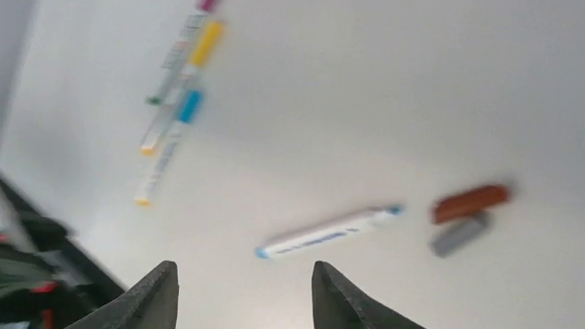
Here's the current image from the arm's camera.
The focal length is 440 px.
Q1. If the hand keeps moving straight where it points, how far until the fingertips are level with the magenta-capped pen?
[A] 15.0 cm [B] 21.3 cm [C] 30.2 cm
A1. [C]

Q2. Left/right offset of the magenta-capped pen with respect to the end effector?
[A] 6.8 cm to the right [B] 6.8 cm to the left
A2. [B]

